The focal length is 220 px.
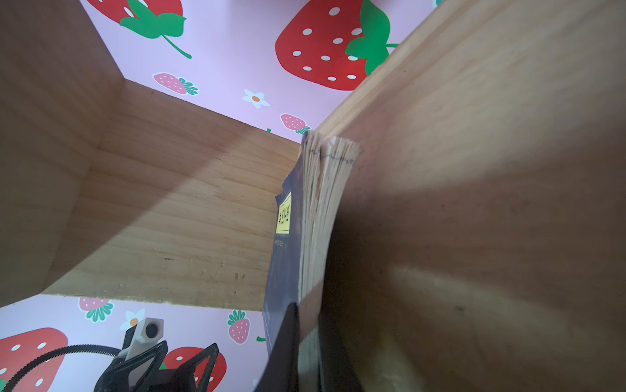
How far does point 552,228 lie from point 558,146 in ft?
0.067

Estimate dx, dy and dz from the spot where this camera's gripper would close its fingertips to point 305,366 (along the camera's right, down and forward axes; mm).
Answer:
(-2, 7, -17)

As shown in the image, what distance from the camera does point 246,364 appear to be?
689 mm

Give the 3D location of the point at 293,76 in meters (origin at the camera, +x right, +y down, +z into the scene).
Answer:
(-0.031, -0.206, 0.421)

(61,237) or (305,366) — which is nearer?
(305,366)

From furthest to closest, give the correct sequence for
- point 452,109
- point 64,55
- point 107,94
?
1. point 107,94
2. point 64,55
3. point 452,109

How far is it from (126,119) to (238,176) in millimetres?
123

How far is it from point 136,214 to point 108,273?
53 millimetres

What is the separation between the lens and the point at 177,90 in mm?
528

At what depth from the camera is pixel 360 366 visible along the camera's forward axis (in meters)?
0.104

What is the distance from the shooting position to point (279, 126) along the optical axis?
597 millimetres

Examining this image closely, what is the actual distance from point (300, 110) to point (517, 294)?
50.4 cm

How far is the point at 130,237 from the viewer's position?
0.206 m

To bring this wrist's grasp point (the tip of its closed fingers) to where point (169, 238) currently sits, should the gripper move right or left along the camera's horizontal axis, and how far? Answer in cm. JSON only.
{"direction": "left", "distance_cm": 14.0}

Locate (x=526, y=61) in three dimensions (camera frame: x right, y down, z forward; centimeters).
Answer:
(6.9, -3.8, 6.9)

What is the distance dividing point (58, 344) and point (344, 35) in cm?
89.1

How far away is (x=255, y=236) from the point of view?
252mm

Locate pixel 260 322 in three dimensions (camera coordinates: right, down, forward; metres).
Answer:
(-0.162, 0.400, 0.721)

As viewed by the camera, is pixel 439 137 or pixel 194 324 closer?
pixel 439 137

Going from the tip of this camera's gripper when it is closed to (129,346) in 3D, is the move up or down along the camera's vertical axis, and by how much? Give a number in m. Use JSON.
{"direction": "down", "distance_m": 0.107}

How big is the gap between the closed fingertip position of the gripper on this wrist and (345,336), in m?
0.038

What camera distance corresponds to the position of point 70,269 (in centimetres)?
19.0

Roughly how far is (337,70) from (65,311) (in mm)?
829

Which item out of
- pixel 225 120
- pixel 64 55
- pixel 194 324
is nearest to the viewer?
pixel 64 55

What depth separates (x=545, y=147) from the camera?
2.37 inches

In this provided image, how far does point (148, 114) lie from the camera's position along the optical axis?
238 mm

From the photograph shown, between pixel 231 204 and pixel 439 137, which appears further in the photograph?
pixel 231 204
